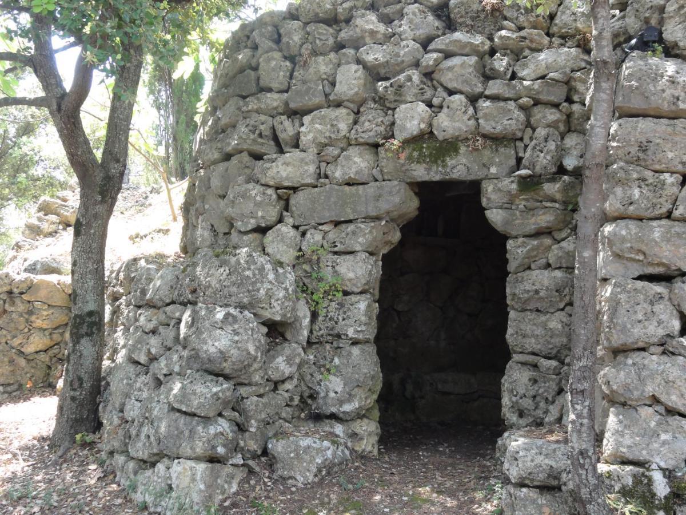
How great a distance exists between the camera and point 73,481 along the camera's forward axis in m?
4.56

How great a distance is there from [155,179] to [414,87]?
32.6ft

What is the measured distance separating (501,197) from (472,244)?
328cm

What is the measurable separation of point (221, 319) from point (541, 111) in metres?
2.92

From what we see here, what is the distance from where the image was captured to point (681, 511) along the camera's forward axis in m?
3.23

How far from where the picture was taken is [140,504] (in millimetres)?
3928

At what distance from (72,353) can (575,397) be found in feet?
14.6

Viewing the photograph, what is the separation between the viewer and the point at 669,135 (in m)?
3.65

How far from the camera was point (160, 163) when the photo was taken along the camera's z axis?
995 cm

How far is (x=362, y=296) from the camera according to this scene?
477cm

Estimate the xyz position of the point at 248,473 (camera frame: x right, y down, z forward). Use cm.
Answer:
(-66, 152, 405)

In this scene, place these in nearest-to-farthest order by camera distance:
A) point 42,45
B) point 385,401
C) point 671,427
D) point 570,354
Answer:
point 671,427, point 570,354, point 42,45, point 385,401

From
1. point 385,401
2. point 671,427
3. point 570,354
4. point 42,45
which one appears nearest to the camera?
point 671,427

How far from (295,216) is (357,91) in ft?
3.84

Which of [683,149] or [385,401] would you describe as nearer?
[683,149]

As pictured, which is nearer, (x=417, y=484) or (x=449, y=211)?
(x=417, y=484)

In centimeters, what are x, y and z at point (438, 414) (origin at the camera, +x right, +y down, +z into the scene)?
(121, 197, 726)

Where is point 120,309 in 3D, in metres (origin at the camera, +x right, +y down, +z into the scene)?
(-2.36, 0.55, 6.10)

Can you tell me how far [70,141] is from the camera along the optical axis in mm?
5371

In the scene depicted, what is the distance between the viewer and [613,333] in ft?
11.5

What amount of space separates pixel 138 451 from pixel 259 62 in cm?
338

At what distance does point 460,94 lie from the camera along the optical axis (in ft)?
15.2
